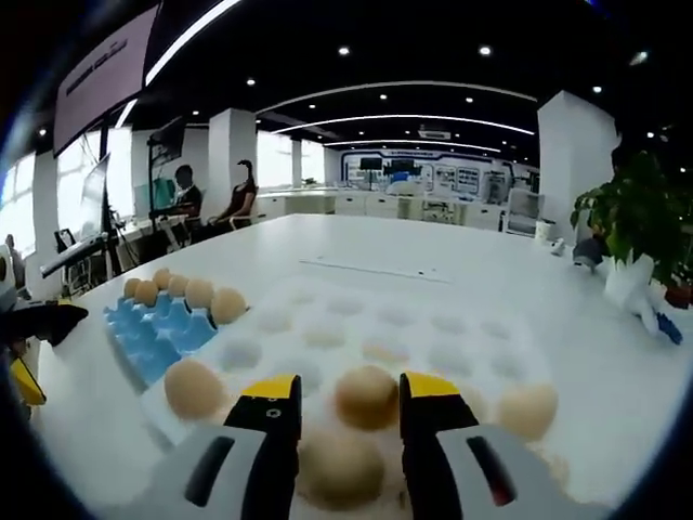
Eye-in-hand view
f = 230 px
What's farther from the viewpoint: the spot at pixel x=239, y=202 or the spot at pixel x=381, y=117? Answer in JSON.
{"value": "spot at pixel x=381, y=117"}
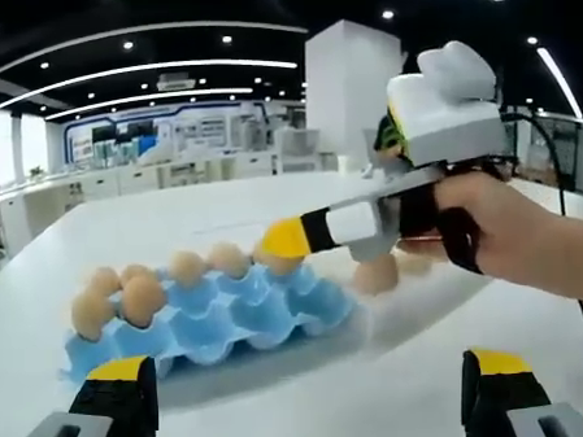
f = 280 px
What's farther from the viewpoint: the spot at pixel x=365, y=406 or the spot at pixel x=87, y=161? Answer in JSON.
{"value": "spot at pixel x=87, y=161"}
